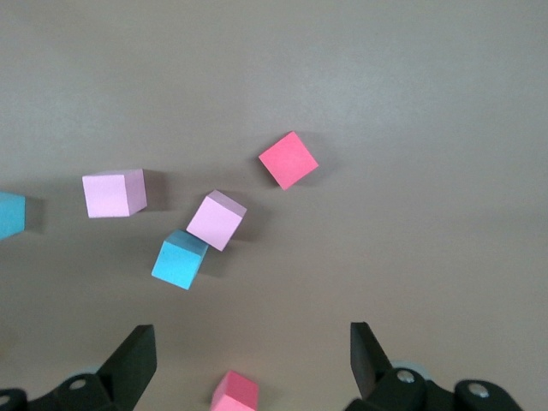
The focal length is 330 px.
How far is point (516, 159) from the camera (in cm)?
50.1
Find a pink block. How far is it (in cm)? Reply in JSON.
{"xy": [236, 393], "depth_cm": 55.3}
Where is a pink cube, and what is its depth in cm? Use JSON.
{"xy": [219, 214], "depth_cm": 46.7}
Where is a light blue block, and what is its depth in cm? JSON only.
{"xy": [181, 254], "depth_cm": 48.2}
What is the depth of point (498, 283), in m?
0.545
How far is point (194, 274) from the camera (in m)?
0.500
